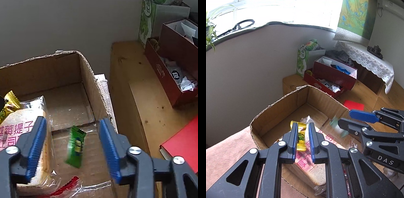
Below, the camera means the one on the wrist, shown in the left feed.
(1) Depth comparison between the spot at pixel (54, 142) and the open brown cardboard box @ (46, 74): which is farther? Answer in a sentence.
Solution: Comparing the spot at pixel (54, 142) with the open brown cardboard box @ (46, 74), the object at greater depth is the open brown cardboard box @ (46, 74).
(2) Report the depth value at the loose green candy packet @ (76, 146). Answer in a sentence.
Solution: The depth of the loose green candy packet @ (76, 146) is 6.9 inches.
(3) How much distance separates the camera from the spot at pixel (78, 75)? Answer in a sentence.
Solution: In camera coordinates, the spot at pixel (78, 75) has a depth of 9.1 inches.
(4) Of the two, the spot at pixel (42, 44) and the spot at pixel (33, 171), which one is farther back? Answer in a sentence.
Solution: Checking the spot at pixel (42, 44) against the spot at pixel (33, 171), the farther from the camera turns out to be the spot at pixel (42, 44).
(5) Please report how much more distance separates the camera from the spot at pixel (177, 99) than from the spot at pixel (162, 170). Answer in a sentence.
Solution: The range offset of the spot at pixel (177, 99) beyond the spot at pixel (162, 170) is 15.6 inches.
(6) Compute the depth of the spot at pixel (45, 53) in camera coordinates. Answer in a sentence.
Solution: The range from the camera to the spot at pixel (45, 53) is 27.1 inches.
